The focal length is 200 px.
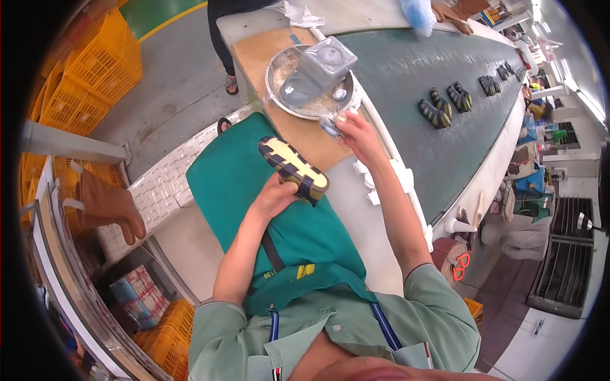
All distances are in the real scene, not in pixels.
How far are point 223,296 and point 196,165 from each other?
41.3 centimetres

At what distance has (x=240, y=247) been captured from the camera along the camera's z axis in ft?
1.184

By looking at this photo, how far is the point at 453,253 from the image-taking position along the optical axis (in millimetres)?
554

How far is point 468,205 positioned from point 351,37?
0.890 m

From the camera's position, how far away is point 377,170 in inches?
15.69

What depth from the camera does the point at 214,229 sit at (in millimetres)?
535

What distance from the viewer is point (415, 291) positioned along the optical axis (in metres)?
0.255

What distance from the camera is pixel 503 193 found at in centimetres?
130.9

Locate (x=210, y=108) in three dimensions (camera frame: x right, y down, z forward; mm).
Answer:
(-717, -529, 1080)

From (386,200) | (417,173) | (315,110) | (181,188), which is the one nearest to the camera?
(386,200)

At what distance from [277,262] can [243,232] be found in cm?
9.7

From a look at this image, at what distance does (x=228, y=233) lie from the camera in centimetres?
52.2

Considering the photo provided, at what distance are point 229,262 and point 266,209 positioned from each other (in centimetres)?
13.4

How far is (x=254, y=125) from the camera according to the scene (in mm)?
518

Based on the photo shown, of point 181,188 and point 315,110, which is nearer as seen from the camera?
point 315,110

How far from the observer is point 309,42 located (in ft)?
1.547

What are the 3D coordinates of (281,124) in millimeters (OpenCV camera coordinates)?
(-92, -160, 465)

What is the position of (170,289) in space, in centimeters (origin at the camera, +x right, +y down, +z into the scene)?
(-100.5, 69.6, 90.5)

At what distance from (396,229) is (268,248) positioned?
277mm

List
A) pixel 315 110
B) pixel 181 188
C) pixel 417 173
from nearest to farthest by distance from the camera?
pixel 315 110
pixel 417 173
pixel 181 188

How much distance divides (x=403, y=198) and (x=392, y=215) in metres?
0.044

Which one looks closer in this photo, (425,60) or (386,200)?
(386,200)
